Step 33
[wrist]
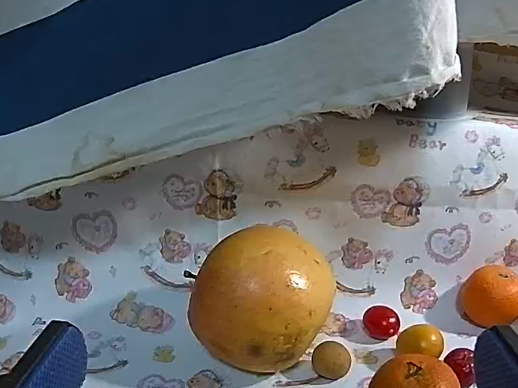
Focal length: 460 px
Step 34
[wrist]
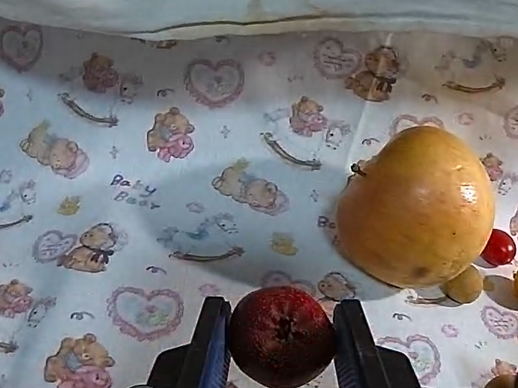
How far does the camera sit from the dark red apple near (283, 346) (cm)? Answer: around 10.5 centimeters
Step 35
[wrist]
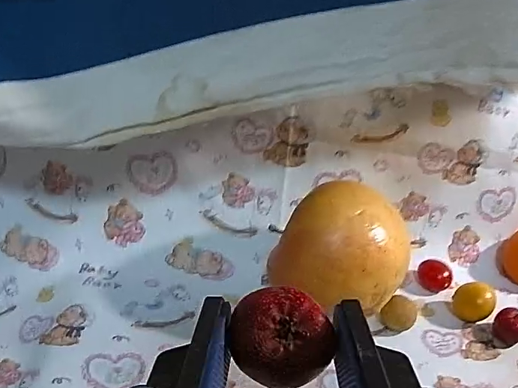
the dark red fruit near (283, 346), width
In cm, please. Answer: around 2.8 centimeters
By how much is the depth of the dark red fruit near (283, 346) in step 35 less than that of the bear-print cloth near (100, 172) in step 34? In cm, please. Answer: 17.3 centimeters
